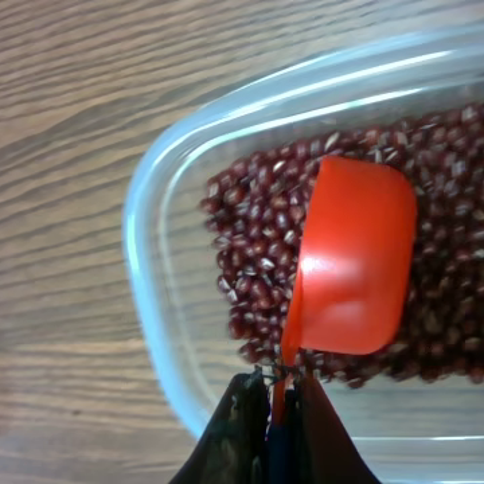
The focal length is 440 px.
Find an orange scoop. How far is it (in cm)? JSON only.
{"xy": [360, 222], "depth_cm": 12.7}
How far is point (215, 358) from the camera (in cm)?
21.7
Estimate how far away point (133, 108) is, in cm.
20.0
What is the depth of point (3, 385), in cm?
25.8
